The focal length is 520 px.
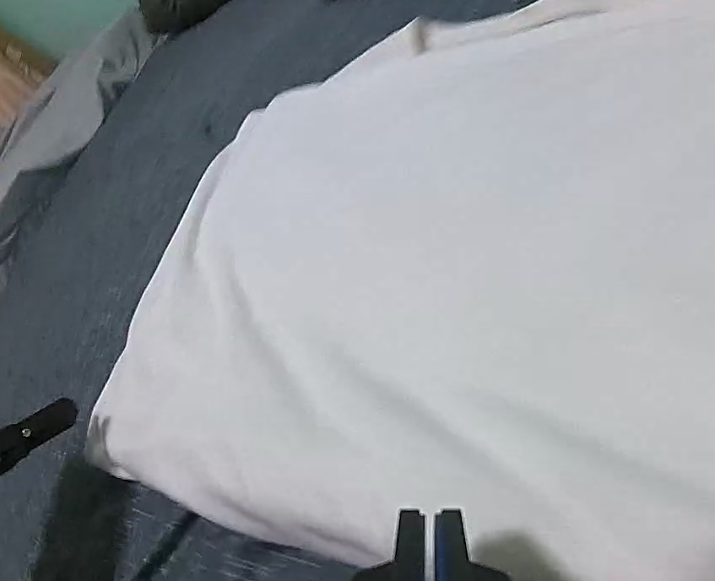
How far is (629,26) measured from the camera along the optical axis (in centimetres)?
21.4

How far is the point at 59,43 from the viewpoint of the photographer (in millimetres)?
1428

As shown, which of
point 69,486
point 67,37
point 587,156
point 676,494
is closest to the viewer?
point 676,494

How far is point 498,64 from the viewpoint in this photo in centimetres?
25.8

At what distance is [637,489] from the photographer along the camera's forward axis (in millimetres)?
120

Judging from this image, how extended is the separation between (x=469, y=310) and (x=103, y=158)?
79.0cm

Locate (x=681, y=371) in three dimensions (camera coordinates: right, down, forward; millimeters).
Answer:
(93, 20, 128)

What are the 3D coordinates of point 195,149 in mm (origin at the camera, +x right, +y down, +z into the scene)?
(-167, -149, 505)

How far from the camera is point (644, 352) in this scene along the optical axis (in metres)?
0.138

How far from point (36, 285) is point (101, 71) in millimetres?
661

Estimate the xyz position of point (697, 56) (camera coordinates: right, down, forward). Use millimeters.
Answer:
(144, -115, 181)

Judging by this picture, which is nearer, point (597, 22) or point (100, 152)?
point (597, 22)

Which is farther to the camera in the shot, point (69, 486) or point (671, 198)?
point (69, 486)

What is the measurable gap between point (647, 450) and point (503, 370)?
0.054 meters

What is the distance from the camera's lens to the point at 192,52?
811mm

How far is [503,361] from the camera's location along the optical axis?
0.540ft

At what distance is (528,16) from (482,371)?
0.766 feet

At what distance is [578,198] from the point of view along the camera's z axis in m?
0.180

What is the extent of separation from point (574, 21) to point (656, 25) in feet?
0.158

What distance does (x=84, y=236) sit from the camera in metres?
0.602

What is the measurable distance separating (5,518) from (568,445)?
1.684ft

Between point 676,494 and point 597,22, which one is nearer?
point 676,494

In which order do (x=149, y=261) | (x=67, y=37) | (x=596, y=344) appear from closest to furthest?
(x=596, y=344)
(x=149, y=261)
(x=67, y=37)
